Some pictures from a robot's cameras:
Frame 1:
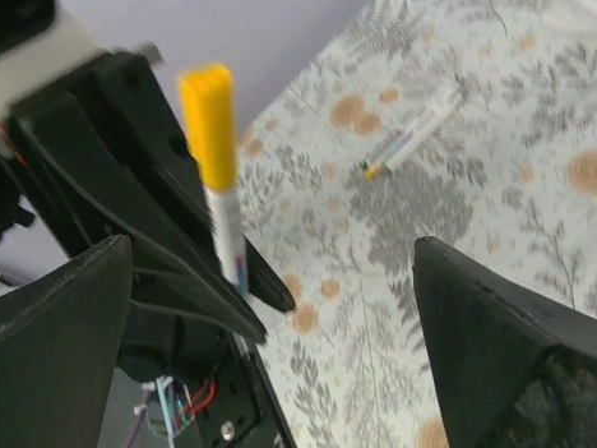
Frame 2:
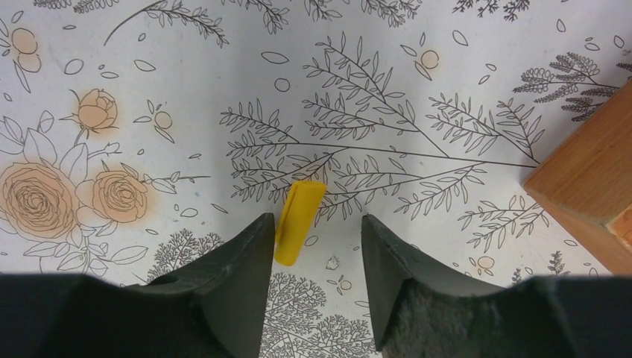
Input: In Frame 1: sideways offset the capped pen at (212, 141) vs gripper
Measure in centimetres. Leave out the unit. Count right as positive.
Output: -1.6
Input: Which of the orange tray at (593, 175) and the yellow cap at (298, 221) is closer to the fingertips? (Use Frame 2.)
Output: yellow cap
